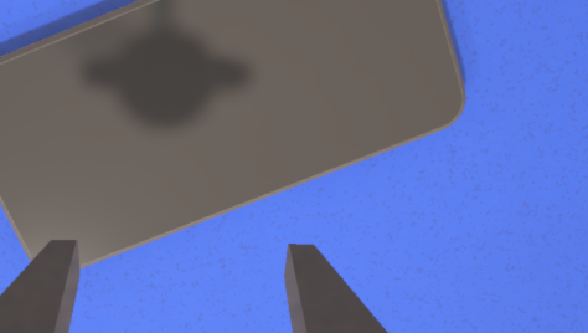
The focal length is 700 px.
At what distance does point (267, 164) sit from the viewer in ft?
0.771

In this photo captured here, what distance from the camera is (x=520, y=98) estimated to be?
25.3cm

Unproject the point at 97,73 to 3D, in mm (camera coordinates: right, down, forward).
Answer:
(-63, -29, 216)

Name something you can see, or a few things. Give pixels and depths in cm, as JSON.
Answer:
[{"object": "phone", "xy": [217, 88], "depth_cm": 22.4}]

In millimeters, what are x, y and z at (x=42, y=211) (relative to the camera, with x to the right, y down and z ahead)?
(-85, 15, 226)

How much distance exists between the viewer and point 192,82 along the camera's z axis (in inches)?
8.75

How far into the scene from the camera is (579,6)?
0.808 ft

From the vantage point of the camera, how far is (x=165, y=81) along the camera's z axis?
0.220m

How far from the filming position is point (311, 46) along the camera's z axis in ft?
0.740

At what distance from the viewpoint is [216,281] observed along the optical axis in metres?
0.254

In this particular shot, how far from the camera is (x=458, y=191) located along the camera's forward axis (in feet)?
0.852

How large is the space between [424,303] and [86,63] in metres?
0.153
